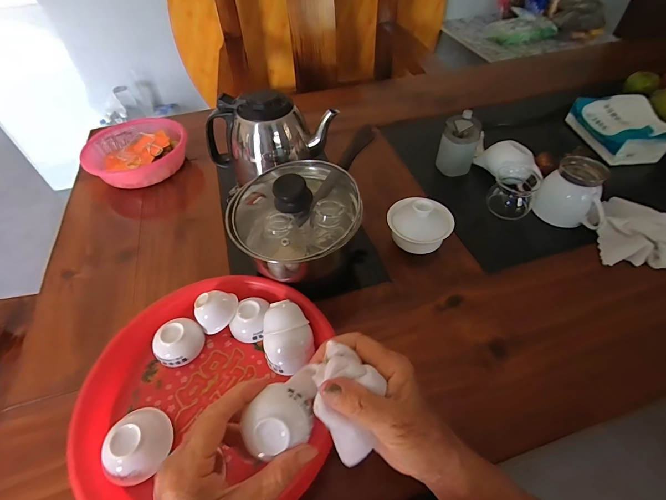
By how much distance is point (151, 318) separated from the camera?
38.6 centimetres

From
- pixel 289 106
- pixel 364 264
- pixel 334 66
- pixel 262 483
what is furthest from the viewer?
pixel 334 66

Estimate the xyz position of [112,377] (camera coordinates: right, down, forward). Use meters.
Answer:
(-0.228, 0.132, 0.353)

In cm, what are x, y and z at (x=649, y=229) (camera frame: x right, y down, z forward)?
(40.1, -2.6, 43.2)

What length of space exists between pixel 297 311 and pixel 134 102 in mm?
1481

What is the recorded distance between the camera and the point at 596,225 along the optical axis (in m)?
0.469

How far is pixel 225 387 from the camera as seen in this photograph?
36.1 cm

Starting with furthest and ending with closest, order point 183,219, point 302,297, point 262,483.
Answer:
point 183,219
point 302,297
point 262,483

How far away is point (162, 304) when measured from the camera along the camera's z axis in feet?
1.285

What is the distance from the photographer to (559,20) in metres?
1.308

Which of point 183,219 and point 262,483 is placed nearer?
point 262,483

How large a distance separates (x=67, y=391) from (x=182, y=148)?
1.339 ft

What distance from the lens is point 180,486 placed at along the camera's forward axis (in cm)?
20.0

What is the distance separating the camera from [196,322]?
0.392 m

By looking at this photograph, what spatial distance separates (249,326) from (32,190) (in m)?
1.975

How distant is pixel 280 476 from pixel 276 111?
1.387ft

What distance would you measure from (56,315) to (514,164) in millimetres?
660

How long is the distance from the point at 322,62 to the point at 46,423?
1.356m

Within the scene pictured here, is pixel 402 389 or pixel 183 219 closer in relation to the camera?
pixel 402 389

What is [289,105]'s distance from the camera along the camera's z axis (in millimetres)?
476

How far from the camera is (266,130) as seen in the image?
48.5 cm

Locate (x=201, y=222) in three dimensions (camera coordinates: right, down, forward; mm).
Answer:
(-202, -42, 525)

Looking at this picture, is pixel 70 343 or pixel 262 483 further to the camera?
pixel 70 343
